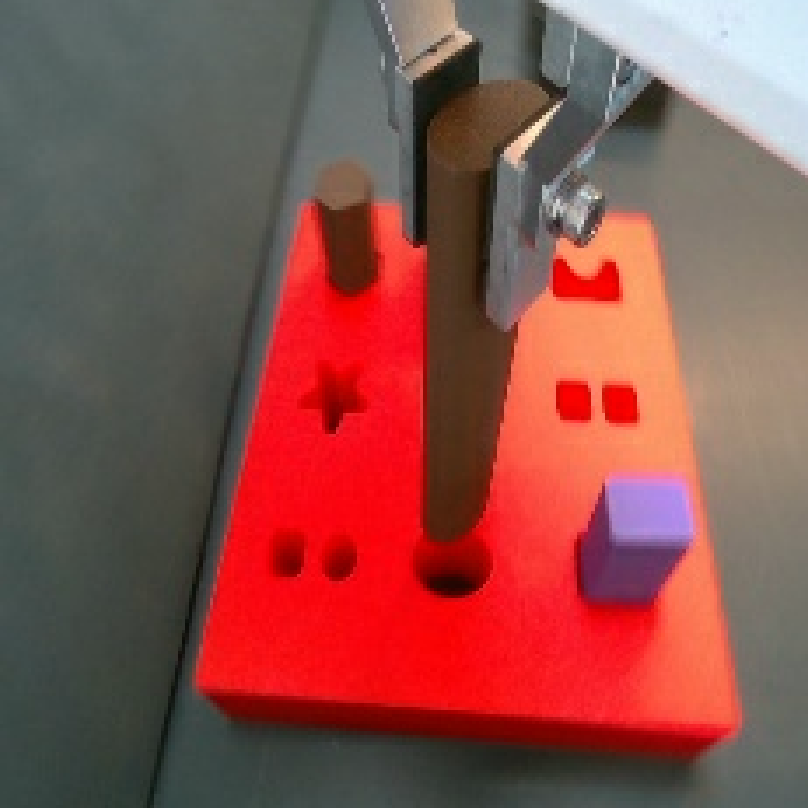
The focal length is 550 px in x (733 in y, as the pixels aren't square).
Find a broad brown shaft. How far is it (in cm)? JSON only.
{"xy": [466, 358], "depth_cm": 16.8}
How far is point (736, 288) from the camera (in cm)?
39.5
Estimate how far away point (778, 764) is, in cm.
25.9
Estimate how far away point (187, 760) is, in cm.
26.2
